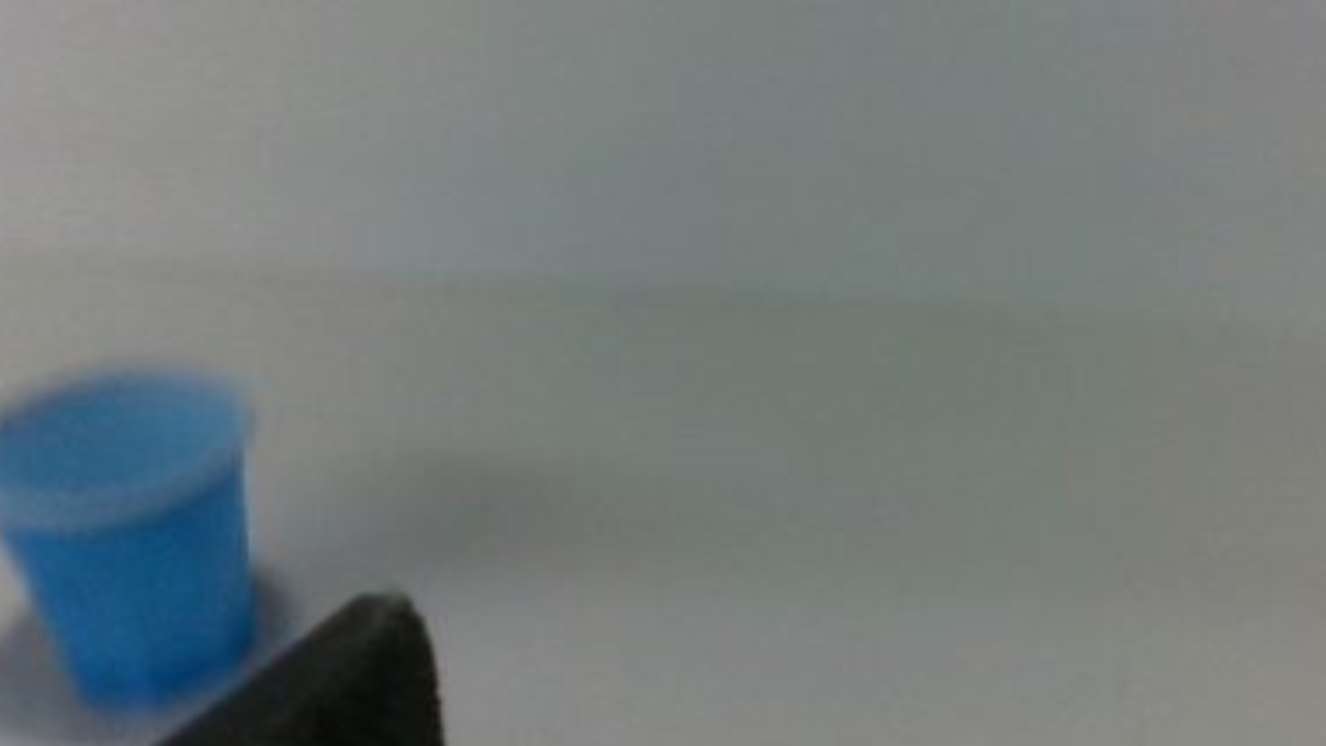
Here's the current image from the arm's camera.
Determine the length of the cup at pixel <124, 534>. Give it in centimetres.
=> My estimate is 9.2 centimeters.
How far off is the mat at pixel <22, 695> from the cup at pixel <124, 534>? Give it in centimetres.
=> It's about 7.9 centimeters.
